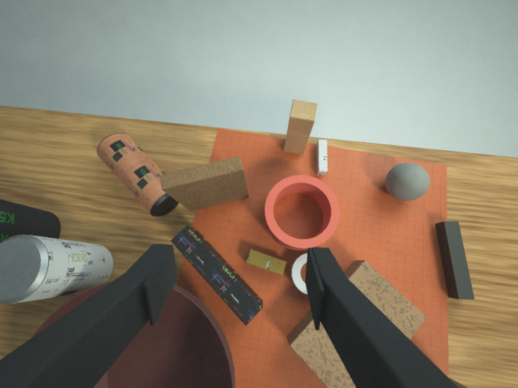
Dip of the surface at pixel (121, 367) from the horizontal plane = 0°
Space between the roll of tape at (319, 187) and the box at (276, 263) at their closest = 0.02 m
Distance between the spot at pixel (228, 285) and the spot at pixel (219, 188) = 0.12 m
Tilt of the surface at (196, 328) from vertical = 54°
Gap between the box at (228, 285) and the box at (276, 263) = 0.02 m
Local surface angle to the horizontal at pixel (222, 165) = 0°
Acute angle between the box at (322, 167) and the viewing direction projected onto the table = 7°
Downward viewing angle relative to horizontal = 74°
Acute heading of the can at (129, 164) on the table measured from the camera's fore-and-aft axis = 41°
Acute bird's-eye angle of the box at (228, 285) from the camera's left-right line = 45°
